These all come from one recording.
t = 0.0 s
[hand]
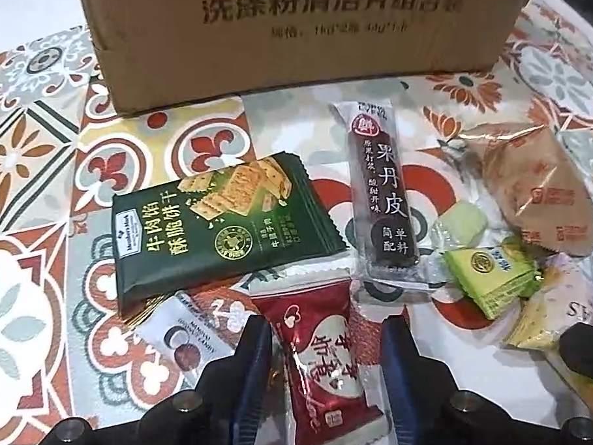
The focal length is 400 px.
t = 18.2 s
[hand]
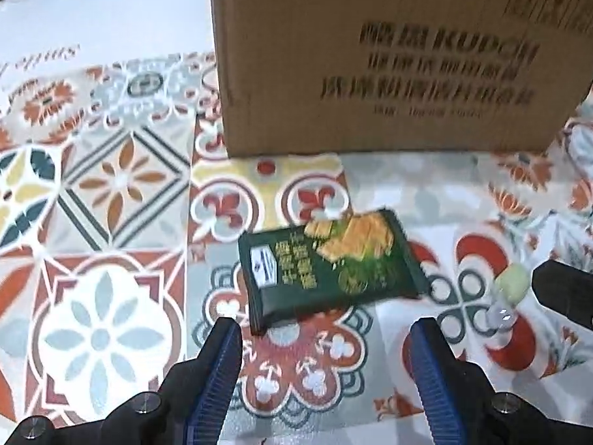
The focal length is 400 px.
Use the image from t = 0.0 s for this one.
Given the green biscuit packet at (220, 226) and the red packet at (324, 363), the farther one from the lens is the green biscuit packet.
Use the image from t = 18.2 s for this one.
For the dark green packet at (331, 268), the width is 4.6 centimetres.
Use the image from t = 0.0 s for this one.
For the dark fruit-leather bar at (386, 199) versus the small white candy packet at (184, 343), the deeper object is the dark fruit-leather bar.
